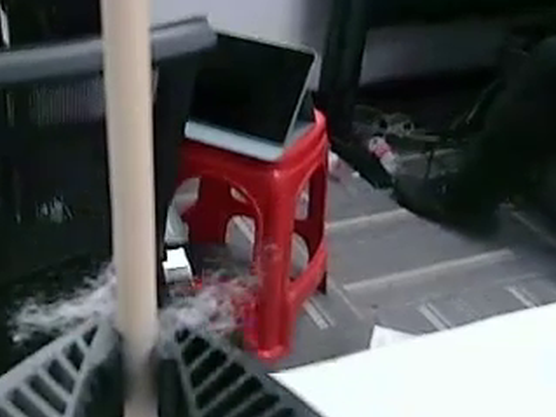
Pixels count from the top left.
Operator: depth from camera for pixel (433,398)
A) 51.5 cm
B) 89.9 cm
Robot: A
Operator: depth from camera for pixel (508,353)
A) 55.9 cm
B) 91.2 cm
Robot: A
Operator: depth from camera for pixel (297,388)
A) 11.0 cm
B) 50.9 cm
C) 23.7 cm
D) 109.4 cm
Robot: B
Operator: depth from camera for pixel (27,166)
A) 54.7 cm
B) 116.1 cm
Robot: A
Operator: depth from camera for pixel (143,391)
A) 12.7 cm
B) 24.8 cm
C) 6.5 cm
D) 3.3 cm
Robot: A
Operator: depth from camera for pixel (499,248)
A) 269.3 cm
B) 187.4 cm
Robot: B
